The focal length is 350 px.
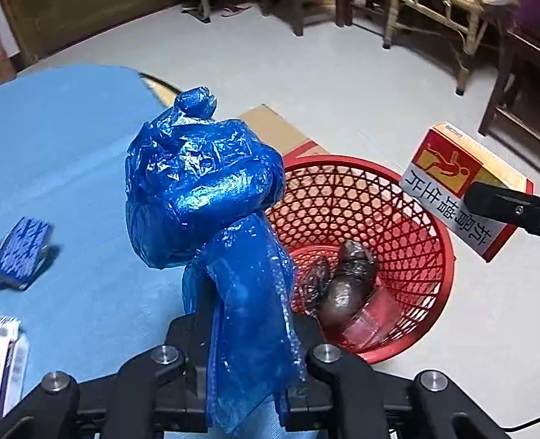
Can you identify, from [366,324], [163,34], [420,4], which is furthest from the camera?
[163,34]

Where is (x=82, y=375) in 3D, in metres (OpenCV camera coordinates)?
(-0.133, 0.117, 0.213)

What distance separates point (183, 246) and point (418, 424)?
82 millimetres

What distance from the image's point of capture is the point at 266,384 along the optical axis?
0.271ft

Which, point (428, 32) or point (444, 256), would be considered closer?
point (444, 256)

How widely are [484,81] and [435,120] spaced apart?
545mm

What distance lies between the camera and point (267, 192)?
0.115 m

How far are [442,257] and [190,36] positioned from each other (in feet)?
6.536

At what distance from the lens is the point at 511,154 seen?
44.63 inches

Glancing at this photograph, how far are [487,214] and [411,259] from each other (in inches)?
9.00

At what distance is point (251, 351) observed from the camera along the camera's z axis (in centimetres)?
8.5

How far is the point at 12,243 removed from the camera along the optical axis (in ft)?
0.842

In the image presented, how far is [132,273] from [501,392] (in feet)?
2.818

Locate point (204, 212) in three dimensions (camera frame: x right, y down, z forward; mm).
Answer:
(-19, -2, 102)

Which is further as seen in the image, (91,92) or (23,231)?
(91,92)

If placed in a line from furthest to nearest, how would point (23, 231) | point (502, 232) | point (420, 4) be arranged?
point (420, 4) → point (23, 231) → point (502, 232)

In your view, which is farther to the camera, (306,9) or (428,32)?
(306,9)

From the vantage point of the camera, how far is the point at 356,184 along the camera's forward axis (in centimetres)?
41.7

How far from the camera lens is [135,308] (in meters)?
0.245

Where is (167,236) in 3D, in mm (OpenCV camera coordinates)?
(-32, 6, 105)

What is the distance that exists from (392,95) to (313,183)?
1.172 meters

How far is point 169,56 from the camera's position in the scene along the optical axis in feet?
5.621

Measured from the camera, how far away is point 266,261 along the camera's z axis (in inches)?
3.74
